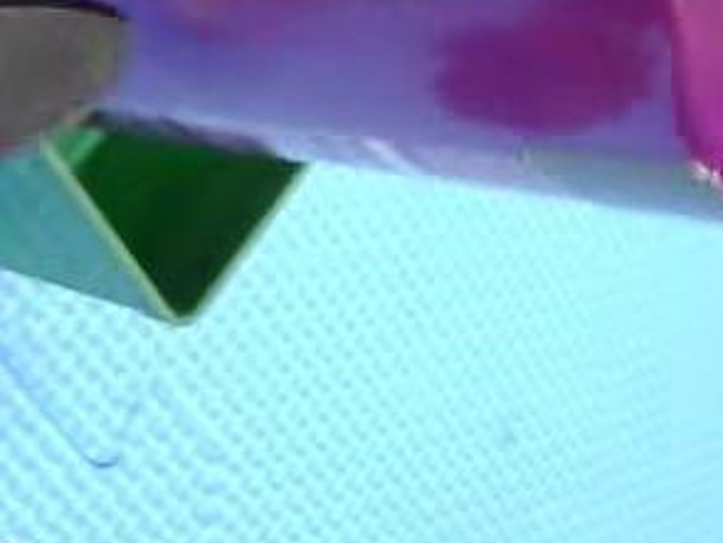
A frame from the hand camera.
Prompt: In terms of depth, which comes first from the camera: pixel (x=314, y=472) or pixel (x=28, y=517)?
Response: pixel (x=28, y=517)

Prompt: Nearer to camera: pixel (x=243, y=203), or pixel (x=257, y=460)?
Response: pixel (x=243, y=203)

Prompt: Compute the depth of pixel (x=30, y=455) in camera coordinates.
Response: 11.4 inches

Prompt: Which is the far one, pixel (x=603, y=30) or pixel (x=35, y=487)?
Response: pixel (x=35, y=487)

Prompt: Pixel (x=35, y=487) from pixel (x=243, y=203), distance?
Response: 2.6 inches

